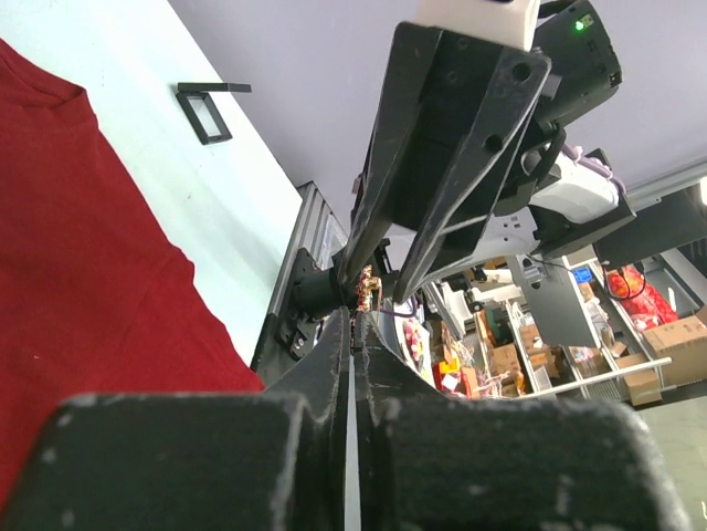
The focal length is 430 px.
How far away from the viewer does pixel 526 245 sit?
1.790 feet

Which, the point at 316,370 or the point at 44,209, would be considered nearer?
the point at 316,370

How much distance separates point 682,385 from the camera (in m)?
3.459

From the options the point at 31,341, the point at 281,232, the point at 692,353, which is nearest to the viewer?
the point at 31,341

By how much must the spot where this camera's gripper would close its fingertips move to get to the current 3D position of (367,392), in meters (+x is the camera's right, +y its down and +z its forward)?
(0.004, 0.005, -0.069)

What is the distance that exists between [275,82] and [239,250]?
345mm

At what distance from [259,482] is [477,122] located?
18.3 cm

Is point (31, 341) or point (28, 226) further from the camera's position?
point (28, 226)

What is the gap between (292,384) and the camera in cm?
8.5

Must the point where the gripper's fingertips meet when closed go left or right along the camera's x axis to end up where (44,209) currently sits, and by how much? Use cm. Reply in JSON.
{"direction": "left", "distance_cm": 23.1}

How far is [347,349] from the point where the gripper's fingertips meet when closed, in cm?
4.3

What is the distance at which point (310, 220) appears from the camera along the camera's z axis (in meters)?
0.797

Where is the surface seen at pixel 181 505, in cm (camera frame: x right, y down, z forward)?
(-1.2, 1.6, 3.0)

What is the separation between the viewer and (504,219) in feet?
1.786

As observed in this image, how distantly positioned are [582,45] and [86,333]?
0.378 metres

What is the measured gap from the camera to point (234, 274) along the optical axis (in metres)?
0.517

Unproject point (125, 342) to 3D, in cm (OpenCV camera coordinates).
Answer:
(-18.5, 5.8, 34.1)

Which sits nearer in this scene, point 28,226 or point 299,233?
point 28,226

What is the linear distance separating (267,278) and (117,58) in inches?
11.97

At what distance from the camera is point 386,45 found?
692 millimetres

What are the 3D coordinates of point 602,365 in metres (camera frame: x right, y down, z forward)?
(2.218, 0.874, 3.869)

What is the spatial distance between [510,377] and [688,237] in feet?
12.164

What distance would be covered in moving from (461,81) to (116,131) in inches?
14.54

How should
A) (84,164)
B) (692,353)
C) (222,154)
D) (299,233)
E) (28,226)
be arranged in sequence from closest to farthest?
(28,226) < (84,164) < (222,154) < (299,233) < (692,353)

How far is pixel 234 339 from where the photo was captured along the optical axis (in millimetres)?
473

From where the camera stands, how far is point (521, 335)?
4.425 metres

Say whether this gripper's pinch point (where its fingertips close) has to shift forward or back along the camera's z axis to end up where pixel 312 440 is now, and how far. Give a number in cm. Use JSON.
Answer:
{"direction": "back", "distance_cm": 10.5}
